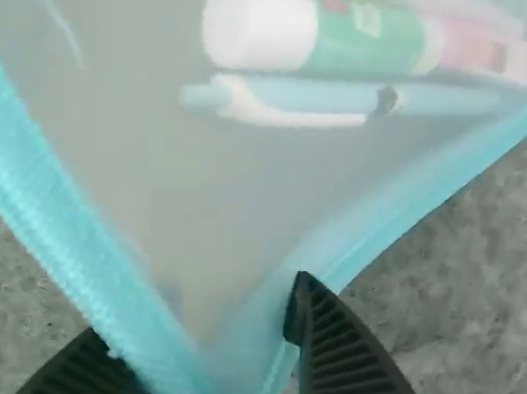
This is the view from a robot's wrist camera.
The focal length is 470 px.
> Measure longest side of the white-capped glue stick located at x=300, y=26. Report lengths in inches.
~3.2in.
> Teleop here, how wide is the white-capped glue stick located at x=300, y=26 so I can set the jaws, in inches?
~1.0in.
